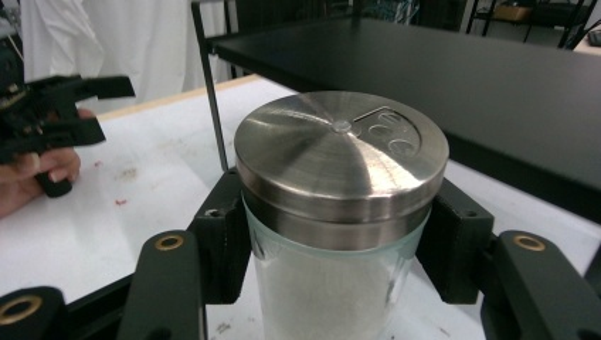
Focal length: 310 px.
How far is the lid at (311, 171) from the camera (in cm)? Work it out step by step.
True size ≈ 4.3 cm
Endpoints: (238, 171), (442, 171)
Size in pixels = 442 − 238 = 204 px
Depth = focal length × true size ÷ size in pixels = 310 × 4.3 ÷ 204 = 6.5 cm
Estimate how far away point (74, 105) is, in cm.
32.0
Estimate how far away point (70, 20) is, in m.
1.317
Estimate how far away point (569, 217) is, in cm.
29.5
